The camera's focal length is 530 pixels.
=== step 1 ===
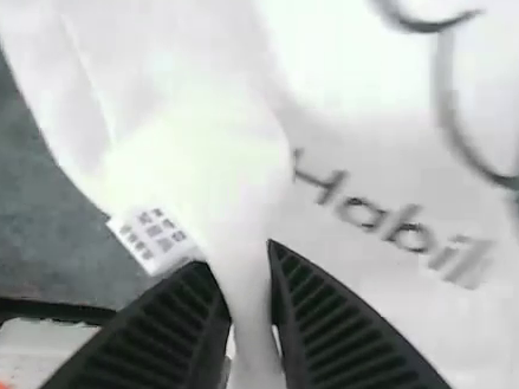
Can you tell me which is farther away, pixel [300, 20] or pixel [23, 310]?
Between pixel [300, 20] and pixel [23, 310], the one lying at greater depth is pixel [23, 310].
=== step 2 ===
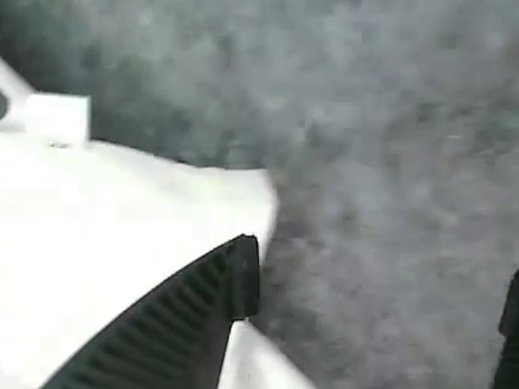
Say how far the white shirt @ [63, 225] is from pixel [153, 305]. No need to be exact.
The distance of the white shirt @ [63, 225] from pixel [153, 305] is about 0.08 meters.
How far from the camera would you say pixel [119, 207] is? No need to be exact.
The camera sees pixel [119, 207] at a depth of 0.17 meters.
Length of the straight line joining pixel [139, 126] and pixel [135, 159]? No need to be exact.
The direct distance between pixel [139, 126] and pixel [135, 159] works out to 0.01 meters.
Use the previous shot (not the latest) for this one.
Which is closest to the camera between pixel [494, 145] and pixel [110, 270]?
Looking at pixel [494, 145] and pixel [110, 270], what sits nearer the lens is pixel [494, 145].
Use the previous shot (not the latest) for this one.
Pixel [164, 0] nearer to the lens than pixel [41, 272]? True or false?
True.
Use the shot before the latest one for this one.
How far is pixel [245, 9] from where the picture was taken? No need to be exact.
Relative to the camera, pixel [245, 9] sits at a depth of 0.13 meters.
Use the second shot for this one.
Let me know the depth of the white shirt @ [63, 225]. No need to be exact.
Seen from the camera, the white shirt @ [63, 225] lies at a depth of 0.17 meters.
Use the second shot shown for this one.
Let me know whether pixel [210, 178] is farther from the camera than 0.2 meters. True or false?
False.
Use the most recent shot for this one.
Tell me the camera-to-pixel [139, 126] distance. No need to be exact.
Pixel [139, 126] appears at a camera distance of 0.16 meters.
